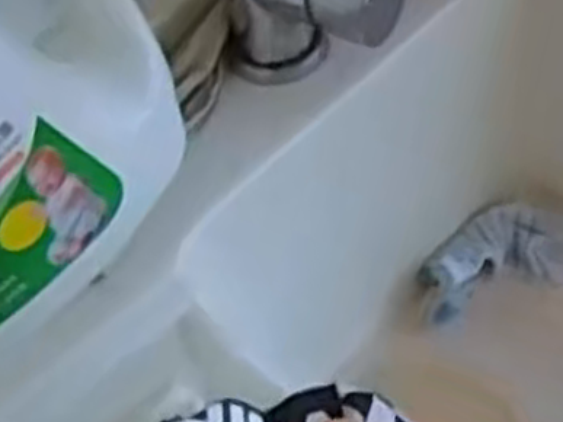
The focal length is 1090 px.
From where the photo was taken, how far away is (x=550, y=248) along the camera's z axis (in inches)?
27.18

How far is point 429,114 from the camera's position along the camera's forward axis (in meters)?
0.66

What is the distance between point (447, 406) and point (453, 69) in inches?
8.07

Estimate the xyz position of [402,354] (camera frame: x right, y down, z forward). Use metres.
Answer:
(0.076, 0.090, 0.675)

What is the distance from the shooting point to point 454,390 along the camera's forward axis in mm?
664

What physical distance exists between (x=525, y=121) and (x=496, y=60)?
53 millimetres

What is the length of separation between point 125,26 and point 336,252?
0.25m

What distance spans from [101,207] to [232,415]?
0.10 m

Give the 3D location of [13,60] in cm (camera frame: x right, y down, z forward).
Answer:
(-9.5, -5.3, 40.3)

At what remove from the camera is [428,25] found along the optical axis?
2.030 feet

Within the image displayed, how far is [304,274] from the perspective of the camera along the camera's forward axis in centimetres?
67.2

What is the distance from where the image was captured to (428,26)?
0.62 metres

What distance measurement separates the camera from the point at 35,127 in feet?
1.38

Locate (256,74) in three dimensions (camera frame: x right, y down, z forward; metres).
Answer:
(-0.012, -0.070, 0.577)

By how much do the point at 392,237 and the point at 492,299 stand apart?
7.4 cm

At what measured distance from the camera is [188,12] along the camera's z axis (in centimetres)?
56.7

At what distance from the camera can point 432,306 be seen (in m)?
0.67

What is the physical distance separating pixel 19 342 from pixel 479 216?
32.1 centimetres
